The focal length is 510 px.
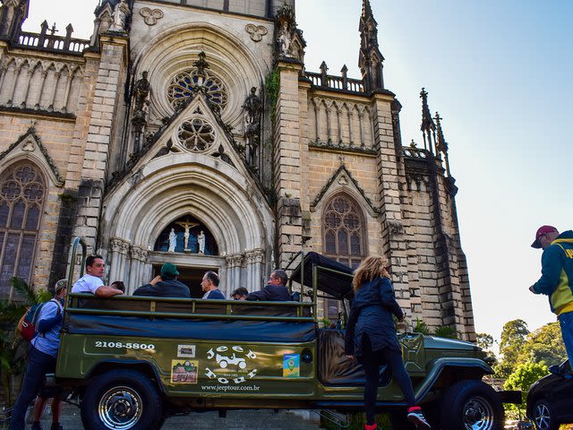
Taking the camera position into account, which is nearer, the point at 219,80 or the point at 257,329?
the point at 257,329

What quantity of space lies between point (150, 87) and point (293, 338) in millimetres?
14084

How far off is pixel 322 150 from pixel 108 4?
9.36 meters

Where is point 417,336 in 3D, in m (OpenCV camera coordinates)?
(1.75, 1.62, 6.85)

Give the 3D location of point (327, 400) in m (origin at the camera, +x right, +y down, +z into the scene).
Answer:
(0.49, 2.25, 6.22)

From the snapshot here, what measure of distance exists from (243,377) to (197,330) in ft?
2.58

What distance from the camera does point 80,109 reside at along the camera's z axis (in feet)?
54.5

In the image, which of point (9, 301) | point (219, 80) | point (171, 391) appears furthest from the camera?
point (219, 80)

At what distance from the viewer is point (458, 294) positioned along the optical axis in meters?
18.1

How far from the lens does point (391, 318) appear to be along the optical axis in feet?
19.4

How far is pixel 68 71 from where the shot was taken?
17300 millimetres

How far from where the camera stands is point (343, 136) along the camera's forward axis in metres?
18.9

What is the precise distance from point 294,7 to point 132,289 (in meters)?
13.0

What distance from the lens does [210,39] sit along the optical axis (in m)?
19.6

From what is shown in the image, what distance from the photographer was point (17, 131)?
16126 mm

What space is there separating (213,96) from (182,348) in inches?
577

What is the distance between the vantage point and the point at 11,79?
16797mm

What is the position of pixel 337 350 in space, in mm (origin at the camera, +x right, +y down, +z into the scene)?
(642, 1721, 6509)

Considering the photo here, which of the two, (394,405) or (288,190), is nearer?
(394,405)

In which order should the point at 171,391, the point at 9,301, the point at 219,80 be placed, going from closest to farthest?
the point at 171,391, the point at 9,301, the point at 219,80

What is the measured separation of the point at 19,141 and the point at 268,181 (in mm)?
7929

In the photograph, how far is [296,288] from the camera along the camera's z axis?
15.9m

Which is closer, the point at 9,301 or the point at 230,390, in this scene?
the point at 230,390
